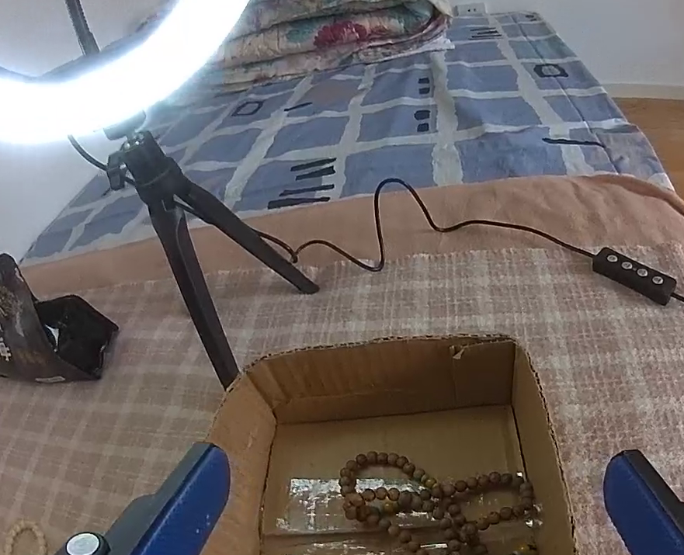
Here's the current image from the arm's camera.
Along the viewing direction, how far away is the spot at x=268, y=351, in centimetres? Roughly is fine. Estimated at 37 cm.
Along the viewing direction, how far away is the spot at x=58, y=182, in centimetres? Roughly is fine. Estimated at 85 cm.
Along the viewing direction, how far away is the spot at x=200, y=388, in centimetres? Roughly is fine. Estimated at 36 cm.
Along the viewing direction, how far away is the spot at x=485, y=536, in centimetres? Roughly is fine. Estimated at 21 cm.
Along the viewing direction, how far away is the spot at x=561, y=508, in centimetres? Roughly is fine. Estimated at 17 cm.
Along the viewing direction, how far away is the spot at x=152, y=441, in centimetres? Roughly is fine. Estimated at 33 cm.
